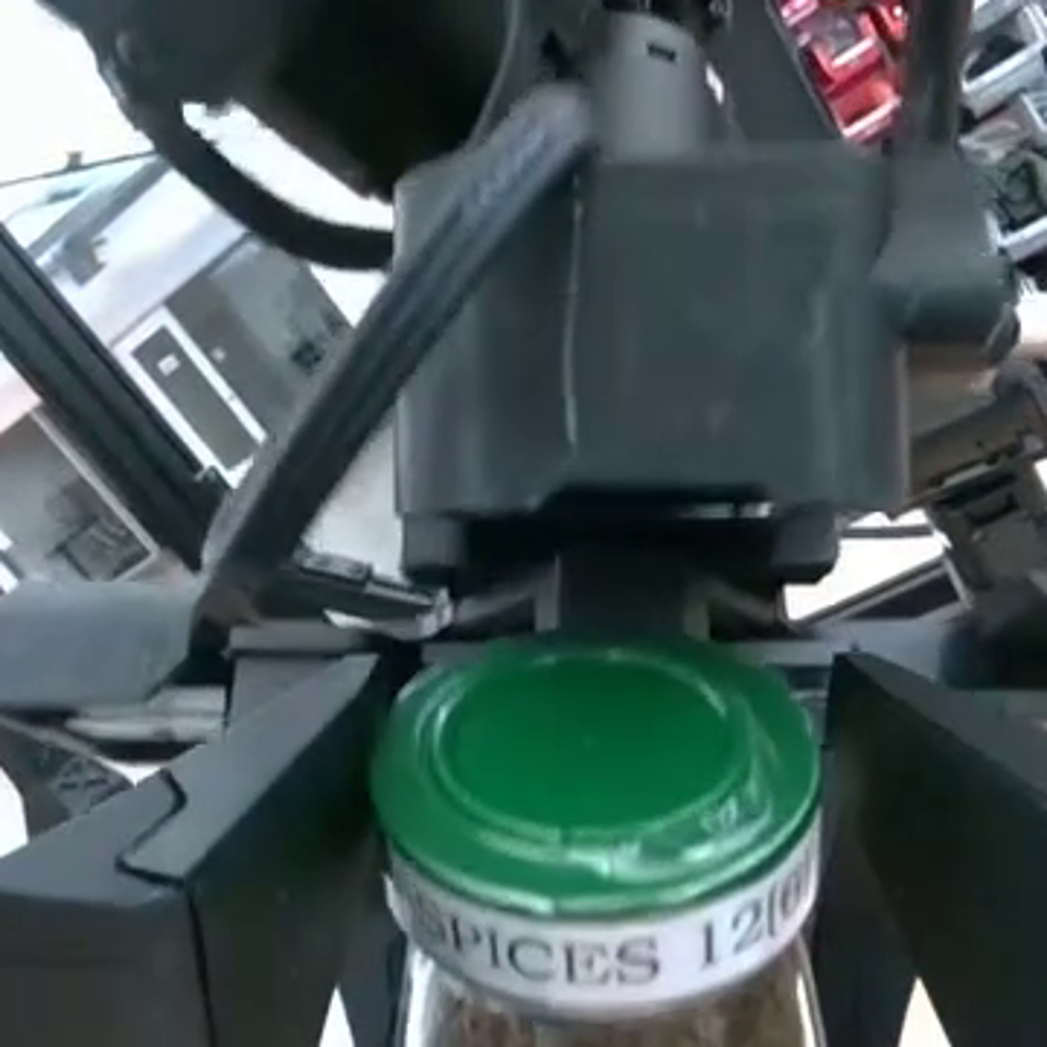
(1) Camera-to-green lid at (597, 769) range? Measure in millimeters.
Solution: I'd say 90 mm.
